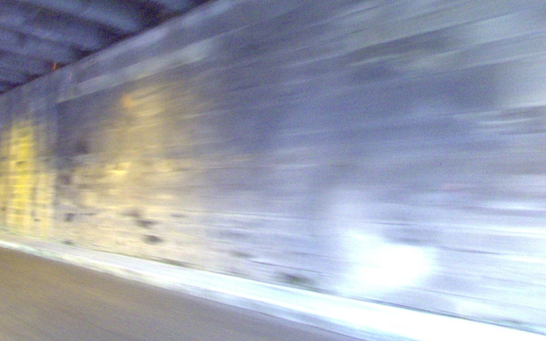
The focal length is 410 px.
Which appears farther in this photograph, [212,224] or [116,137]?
[116,137]

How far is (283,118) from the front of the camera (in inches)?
216

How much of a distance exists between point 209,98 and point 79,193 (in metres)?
4.53

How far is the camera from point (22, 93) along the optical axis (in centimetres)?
1136

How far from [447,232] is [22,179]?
11.2 metres

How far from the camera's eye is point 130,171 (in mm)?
7652

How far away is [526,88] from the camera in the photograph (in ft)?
12.5

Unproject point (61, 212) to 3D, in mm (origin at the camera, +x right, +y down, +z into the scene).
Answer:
(-5055, 967, 9479)

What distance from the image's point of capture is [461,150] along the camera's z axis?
409cm

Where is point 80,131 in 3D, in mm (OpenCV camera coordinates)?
(-4310, -851, 8978)

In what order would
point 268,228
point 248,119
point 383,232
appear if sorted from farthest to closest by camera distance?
point 248,119, point 268,228, point 383,232

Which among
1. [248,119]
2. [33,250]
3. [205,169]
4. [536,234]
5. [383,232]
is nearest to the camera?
[536,234]

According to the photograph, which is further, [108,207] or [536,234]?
[108,207]

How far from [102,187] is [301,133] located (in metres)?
4.97

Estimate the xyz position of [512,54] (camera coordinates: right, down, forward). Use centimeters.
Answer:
(215, -101, 385)

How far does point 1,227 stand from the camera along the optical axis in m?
12.0

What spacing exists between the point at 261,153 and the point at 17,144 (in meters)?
9.22

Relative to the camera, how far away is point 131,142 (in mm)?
7730

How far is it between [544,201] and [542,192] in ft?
0.29

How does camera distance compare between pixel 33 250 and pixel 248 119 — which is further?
pixel 33 250

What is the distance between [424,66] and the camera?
14.3 feet

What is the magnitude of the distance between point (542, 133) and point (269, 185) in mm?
3078

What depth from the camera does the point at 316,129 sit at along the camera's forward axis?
5108 mm
